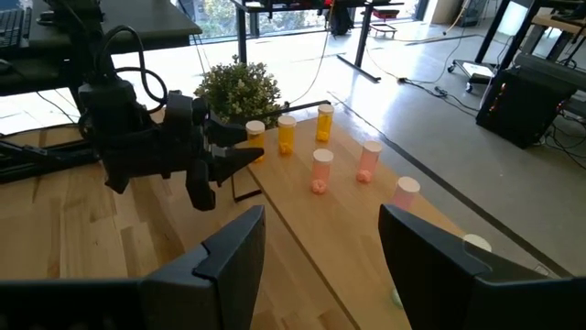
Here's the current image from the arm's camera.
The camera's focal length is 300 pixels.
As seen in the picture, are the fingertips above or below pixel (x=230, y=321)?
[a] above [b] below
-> a
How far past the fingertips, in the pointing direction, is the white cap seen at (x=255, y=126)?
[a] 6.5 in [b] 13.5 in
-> b
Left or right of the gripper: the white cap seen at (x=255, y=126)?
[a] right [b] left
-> b
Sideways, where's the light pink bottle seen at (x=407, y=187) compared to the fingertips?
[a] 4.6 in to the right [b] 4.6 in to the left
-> a
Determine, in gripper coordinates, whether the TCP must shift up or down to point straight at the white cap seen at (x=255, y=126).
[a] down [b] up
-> a
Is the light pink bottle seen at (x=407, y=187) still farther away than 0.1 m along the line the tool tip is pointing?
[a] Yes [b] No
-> a
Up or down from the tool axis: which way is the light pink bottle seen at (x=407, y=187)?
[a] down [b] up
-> a
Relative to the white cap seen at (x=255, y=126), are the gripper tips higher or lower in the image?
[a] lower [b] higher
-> a
